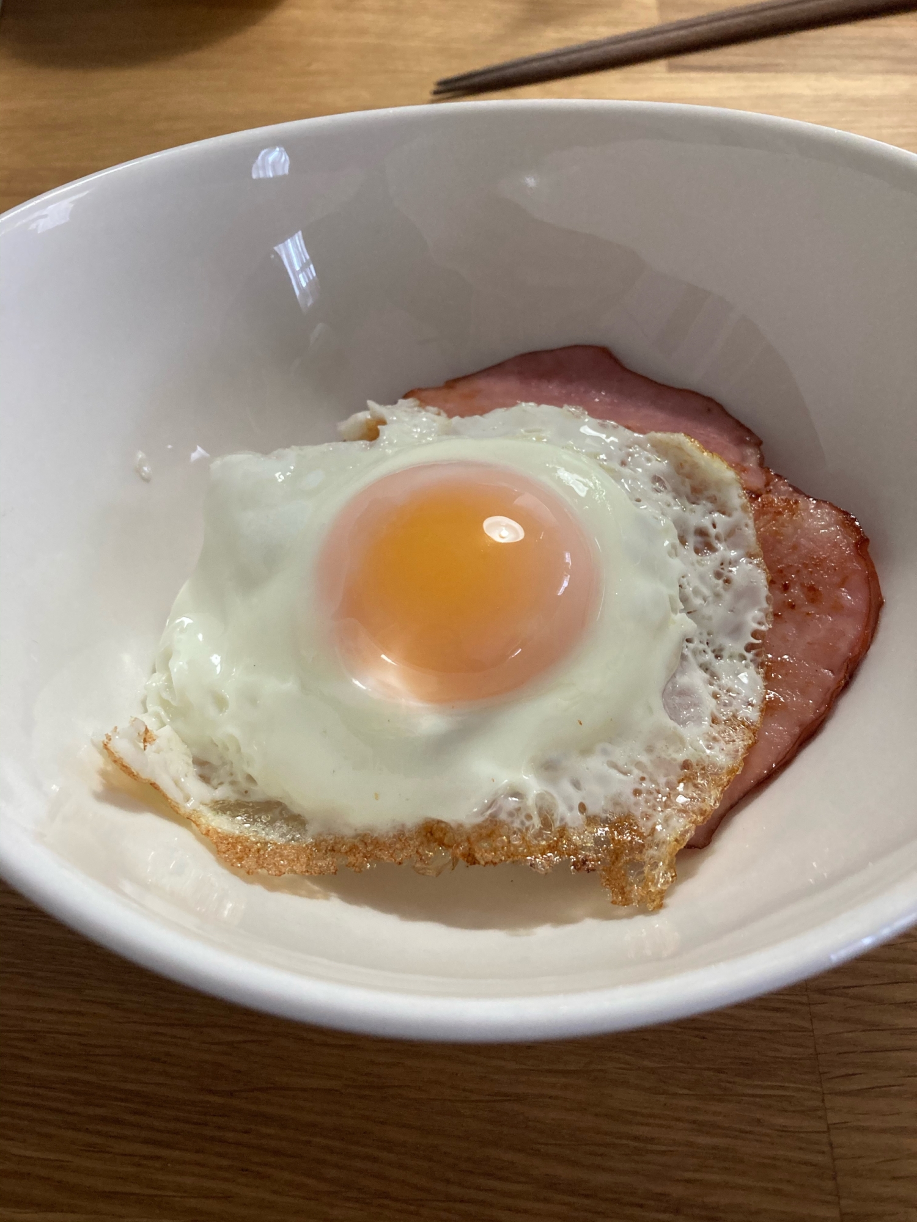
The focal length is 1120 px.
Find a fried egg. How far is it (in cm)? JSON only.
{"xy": [461, 630], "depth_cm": 16.4}
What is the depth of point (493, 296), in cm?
21.0
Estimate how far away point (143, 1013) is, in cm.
15.7
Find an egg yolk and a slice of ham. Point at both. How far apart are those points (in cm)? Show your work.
Egg yolk: at (455, 581), depth ≈ 16.7 cm
Slice of ham: at (782, 524), depth ≈ 18.5 cm
Offset across the image ≈ 5.5 cm
Depth offset = 18.5 − 16.7 = 1.8 cm
Distance = √(offset across the image² + depth offset²) = √(5.5² + 1.8²) = 5.8 cm
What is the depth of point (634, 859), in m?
0.155
